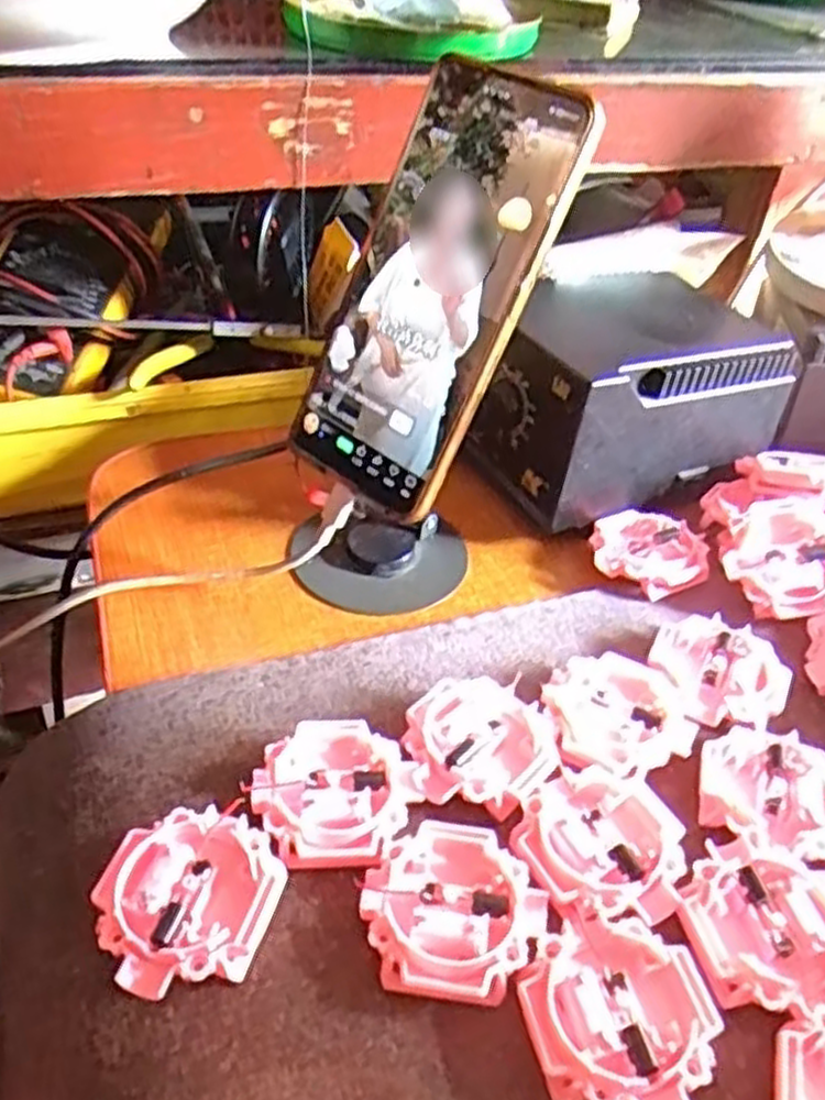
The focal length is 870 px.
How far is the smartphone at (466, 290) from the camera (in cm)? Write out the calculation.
Edge pixels: (528, 75), (358, 496)
Actual span across the view: about 17.6 cm
Apparent span = sqrt((528 - 358)^2 + (496 - 75)^2) = 454 px
Depth = focal length * actual span / apparent span = 870 * 17.6 / 454 = 33.7 cm
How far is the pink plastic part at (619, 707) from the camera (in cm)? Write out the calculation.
Edge pixels: (553, 726), (698, 727)
Actual span across the view: about 5.5 cm
Apparent span = sqrt((698 - 553)^2 + (727 - 726)^2) = 145 px
Depth = focal length * actual span / apparent span = 870 * 5.5 / 145 = 33.0 cm
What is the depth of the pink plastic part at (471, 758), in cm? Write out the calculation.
Edge pixels: (404, 749), (557, 749)
Actual span across the view: about 5.6 cm
Apparent span = 557 - 404 = 153 px
Depth = focal length * actual span / apparent span = 870 * 5.6 / 153 = 31.8 cm
